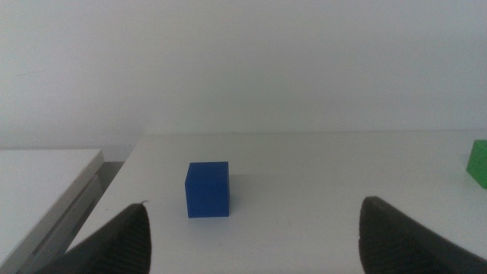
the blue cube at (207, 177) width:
5 cm
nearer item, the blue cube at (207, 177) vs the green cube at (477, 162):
the blue cube
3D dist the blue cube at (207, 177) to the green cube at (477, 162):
38 cm
